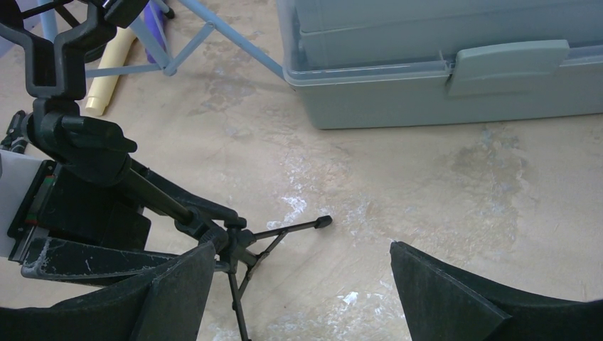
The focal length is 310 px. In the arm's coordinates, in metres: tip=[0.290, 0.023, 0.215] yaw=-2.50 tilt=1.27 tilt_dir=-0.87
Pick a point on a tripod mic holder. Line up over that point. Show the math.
Tripod mic holder: at (80, 224)
Where the gripper would land: (339, 305)
Gap right in the picture ~ -0.147 m
Gap up in the picture ~ 0.031 m
Picture right, in the arm's axes = (cos(yaw), sin(yaw)) = (cos(-2.50), sin(-2.50)) = (-0.801, -0.598)
Picture up, in the arm's axes = (-sin(yaw), cos(yaw)) = (0.598, -0.801)
Move = gap right * picture right + gap up * picture up = -0.147 * (-0.801, -0.598) + 0.031 * (0.598, -0.801) = (0.136, 0.063) m
Target = tip + move = (0.290, 0.023) + (0.136, 0.063) = (0.426, 0.086) m
Distance to move = sqrt(0.136**2 + 0.063**2) = 0.150 m
Lined up before moving (within 0.02 m)? 0.150 >= 0.02, so no
